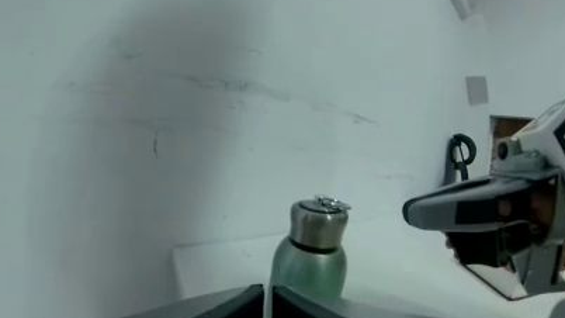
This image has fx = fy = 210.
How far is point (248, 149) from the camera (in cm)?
37.8
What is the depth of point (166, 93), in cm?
29.2
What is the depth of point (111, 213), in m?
0.280
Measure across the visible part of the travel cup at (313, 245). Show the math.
Real size ≈ 5.8 cm
Endpoints: (282, 239), (344, 252)
Size in the image = √((344 - 282)² + (252 - 239)²) = 63 px
